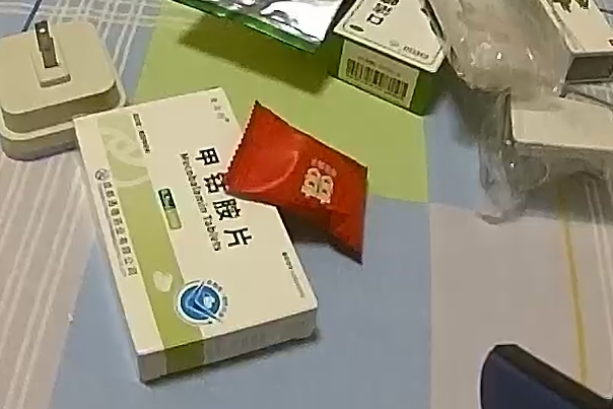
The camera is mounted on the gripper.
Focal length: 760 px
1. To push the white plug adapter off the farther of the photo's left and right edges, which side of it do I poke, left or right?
left
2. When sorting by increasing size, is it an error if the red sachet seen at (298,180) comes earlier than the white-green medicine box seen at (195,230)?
no
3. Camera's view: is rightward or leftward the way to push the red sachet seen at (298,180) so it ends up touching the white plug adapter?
leftward
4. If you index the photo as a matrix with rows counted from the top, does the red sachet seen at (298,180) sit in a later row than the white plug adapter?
yes
